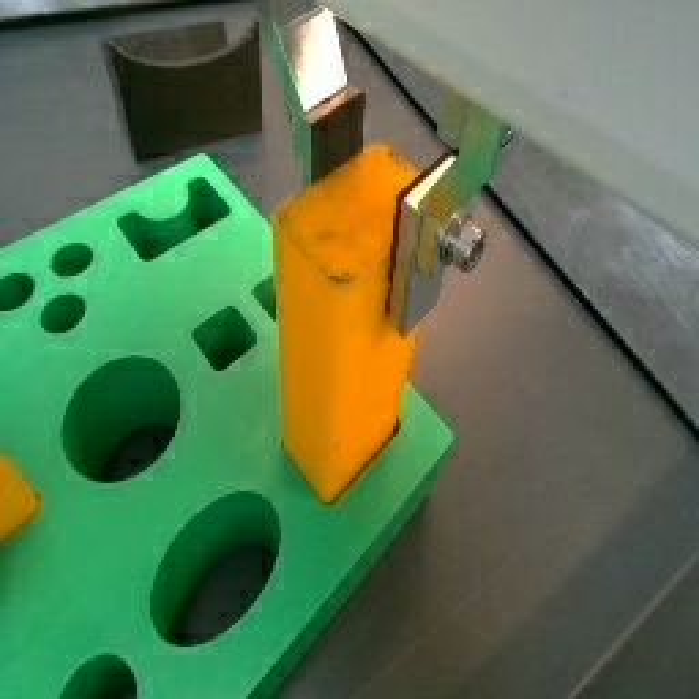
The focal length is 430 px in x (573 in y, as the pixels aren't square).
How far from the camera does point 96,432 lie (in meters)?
0.223

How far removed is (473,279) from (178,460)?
0.812ft

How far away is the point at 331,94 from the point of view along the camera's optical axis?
0.429 feet

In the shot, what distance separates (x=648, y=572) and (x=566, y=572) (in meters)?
0.049

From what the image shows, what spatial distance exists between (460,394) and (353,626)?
133 mm

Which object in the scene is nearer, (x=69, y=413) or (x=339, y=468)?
(x=339, y=468)

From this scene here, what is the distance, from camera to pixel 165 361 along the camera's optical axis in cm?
21.4

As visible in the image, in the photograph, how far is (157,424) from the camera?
245 mm

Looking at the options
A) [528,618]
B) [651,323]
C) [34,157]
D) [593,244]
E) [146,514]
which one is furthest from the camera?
[34,157]

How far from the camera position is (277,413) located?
0.207 m

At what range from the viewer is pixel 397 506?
0.192 meters

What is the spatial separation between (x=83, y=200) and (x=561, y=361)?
0.382 m

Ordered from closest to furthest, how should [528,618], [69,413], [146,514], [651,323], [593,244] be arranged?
[146,514]
[69,413]
[528,618]
[651,323]
[593,244]

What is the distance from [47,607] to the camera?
0.157m

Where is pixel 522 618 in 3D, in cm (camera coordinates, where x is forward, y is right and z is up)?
(22.1, 9.5, -10.4)

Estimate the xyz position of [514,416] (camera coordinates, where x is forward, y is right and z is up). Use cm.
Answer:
(28.2, 11.5, -3.2)

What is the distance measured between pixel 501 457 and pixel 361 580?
107 mm

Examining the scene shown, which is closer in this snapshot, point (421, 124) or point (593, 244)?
point (593, 244)

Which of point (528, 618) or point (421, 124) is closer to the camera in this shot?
point (528, 618)

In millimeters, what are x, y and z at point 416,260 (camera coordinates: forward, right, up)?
(119, 21, 19)

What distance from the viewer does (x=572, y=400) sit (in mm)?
294

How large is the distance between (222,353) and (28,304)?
10.1cm

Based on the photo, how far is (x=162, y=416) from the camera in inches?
9.45
